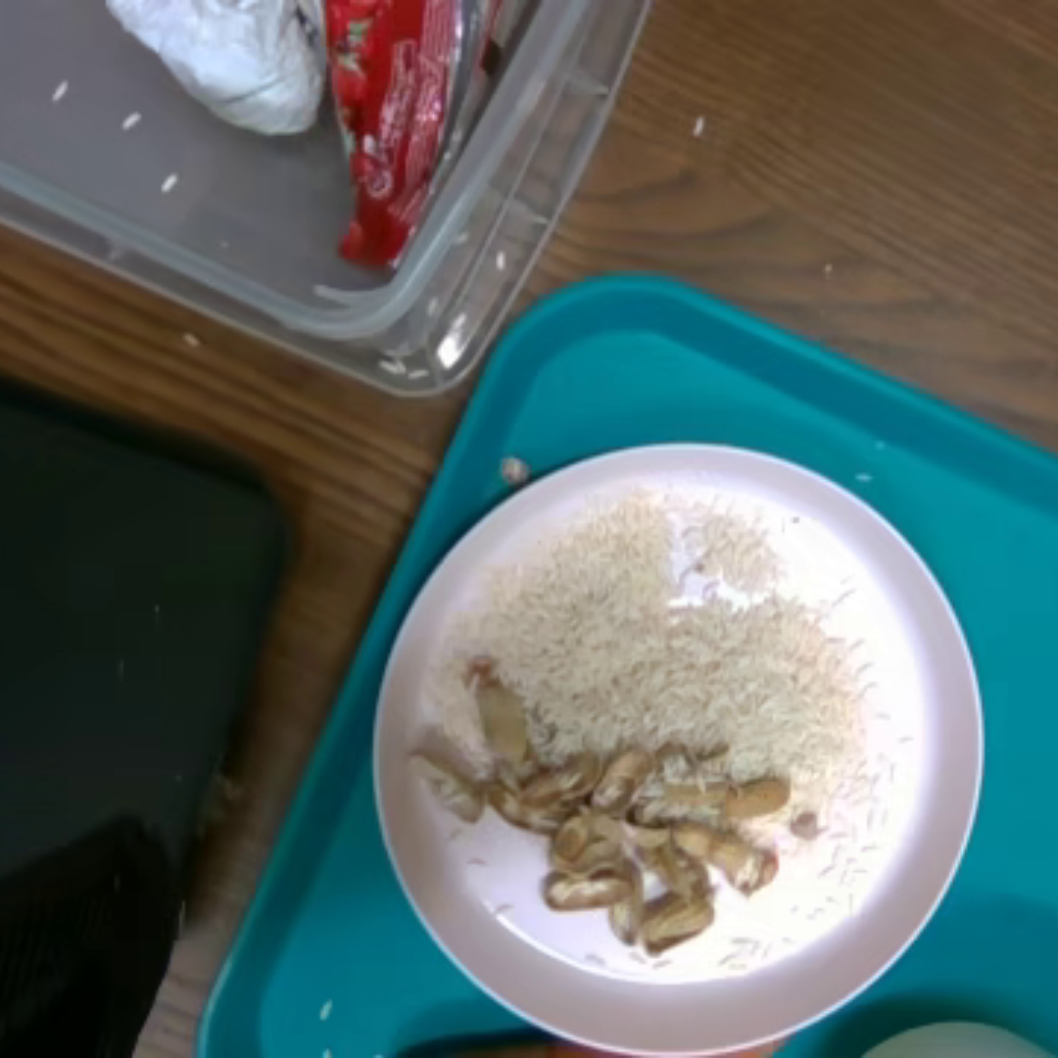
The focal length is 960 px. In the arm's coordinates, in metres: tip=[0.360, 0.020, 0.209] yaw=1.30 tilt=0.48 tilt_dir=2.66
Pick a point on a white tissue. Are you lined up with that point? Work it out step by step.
White tissue: pixel (236, 48)
Going straight down, the gripper lands at: (560, 651)
Gap right in the picture ≈ -0.090 m
Gap up in the picture ≈ 0.164 m
Picture right, in the arm's axes = (cos(yaw), sin(yaw)) = (cos(1.30), sin(1.30)) = (0.267, 0.964)
Picture up, in the arm's axes = (-sin(yaw), cos(yaw)) = (-0.964, 0.267)
Move = gap right · picture right + gap up · picture up = -0.090 · (0.267, 0.964) + 0.164 · (-0.964, 0.267) = (-0.182, -0.043) m
Goal = tip + move = (0.360, 0.020) + (-0.182, -0.043) = (0.178, -0.023) m
Length of the move = √((-0.182)² + (-0.043)²) = 0.187 m
Lined up (within 0.02 m)? 0.187 ≥ 0.02, so no
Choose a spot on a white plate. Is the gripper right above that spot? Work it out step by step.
White plate: pixel (786, 959)
Going straight down, the gripper lands at: (560, 651)
Gap right in the picture ≈ 0.073 m
Gap up in the picture ≈ -0.100 m
Picture right, in the arm's axes = (cos(yaw), sin(yaw)) = (cos(1.30), sin(1.30)) = (0.267, 0.964)
Picture up, in the arm's axes = (-sin(yaw), cos(yaw)) = (-0.964, 0.267)
Move = gap right · picture right + gap up · picture up = 0.073 · (0.267, 0.964) + (-0.100) · (-0.964, 0.267) = (0.116, 0.044) m
Goal = tip + move = (0.360, 0.020) + (0.116, 0.044) = (0.476, 0.064) m
Length of the move = √(0.116² + 0.044²) = 0.124 m
Lined up (within 0.02 m)? 0.124 ≥ 0.02, so no
